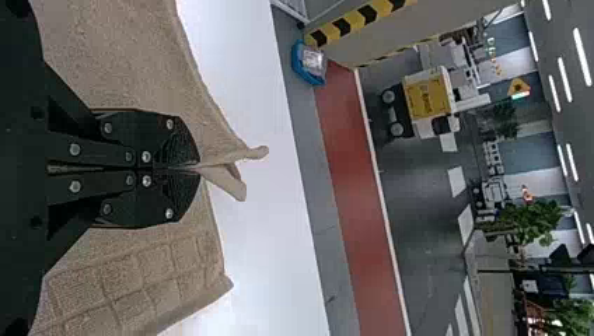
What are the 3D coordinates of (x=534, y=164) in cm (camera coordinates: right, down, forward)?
(922.9, -8.8, 1193.9)

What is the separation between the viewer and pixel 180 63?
0.312m

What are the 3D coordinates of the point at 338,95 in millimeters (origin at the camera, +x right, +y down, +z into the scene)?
(314, -606, 2603)

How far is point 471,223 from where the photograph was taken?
7047 millimetres

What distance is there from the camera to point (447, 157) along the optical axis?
20.444ft

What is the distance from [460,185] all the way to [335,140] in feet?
18.022

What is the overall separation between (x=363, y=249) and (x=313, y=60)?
1.512m

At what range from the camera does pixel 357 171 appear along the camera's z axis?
266.6cm

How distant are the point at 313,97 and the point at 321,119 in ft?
0.585

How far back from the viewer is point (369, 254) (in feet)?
8.288

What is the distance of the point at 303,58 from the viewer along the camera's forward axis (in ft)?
6.656

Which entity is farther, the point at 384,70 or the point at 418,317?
the point at 384,70

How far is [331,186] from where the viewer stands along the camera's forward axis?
2.241 metres

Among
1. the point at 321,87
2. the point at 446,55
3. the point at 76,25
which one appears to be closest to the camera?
the point at 76,25

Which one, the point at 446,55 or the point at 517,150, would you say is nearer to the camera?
the point at 446,55

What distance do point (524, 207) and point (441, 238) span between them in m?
4.688

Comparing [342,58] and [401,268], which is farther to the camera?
[401,268]

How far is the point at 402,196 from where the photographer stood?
11.481 feet

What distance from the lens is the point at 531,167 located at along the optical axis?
472.20 inches

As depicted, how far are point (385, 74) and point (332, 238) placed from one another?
8.456ft

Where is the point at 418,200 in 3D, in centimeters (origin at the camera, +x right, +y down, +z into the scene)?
(153.0, 44.9, 398.3)

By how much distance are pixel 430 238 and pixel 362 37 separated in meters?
3.007

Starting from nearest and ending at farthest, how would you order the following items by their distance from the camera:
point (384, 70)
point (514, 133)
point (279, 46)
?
point (279, 46) < point (384, 70) < point (514, 133)
